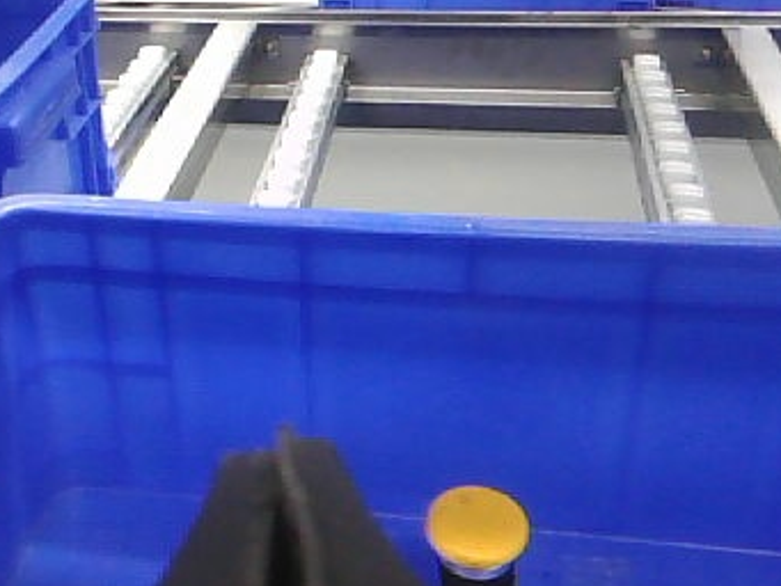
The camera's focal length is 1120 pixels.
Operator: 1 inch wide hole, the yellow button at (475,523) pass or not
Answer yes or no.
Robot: No.
